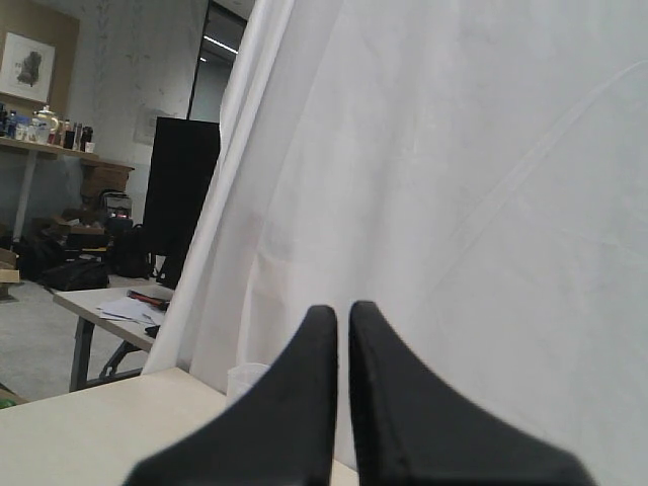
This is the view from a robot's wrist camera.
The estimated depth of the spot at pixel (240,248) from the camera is 39.6 inches.
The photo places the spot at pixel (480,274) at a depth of 28.9 inches.
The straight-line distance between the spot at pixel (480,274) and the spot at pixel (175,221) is 41.9 inches.
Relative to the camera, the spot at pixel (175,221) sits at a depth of 60.7 inches.
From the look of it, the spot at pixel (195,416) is 34.9 inches from the camera.
